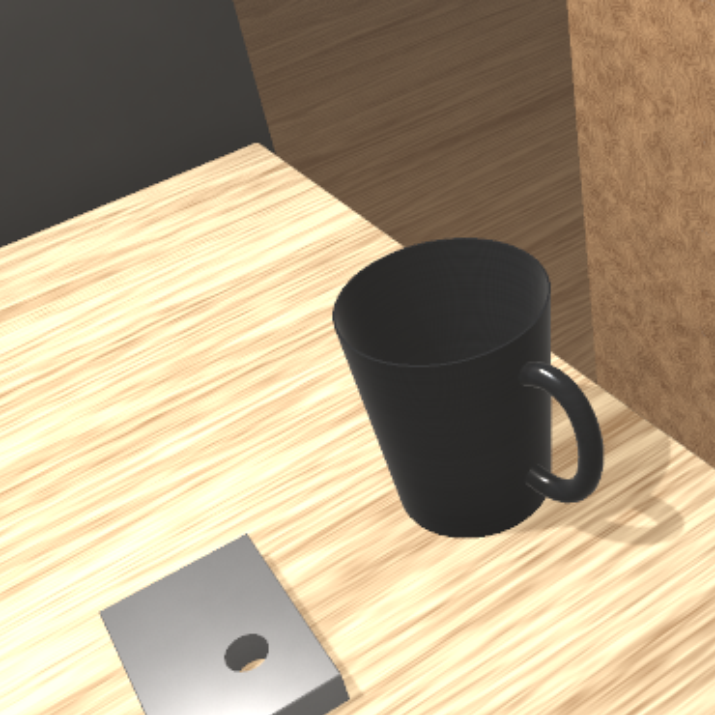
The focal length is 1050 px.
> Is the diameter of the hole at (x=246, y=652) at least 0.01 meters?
yes
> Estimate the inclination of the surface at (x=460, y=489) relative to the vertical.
~5°
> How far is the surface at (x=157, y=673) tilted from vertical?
~90°
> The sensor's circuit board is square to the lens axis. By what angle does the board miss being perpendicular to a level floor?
~36°
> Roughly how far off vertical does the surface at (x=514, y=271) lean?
~5°
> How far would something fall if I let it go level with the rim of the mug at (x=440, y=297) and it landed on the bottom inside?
~0.10 meters
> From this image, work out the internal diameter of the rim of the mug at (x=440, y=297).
~0.09 meters
